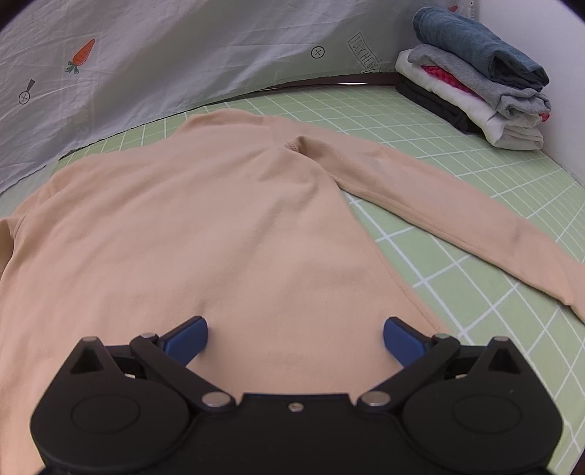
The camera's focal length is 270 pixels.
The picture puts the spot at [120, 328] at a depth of 0.144 metres.
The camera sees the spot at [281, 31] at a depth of 0.376 metres.
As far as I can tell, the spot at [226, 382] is 0.130 metres from the camera.
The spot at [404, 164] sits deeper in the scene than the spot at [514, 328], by 0.128 metres.
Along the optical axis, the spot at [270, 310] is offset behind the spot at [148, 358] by 0.091 metres.
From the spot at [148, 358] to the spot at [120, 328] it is 0.105 metres.
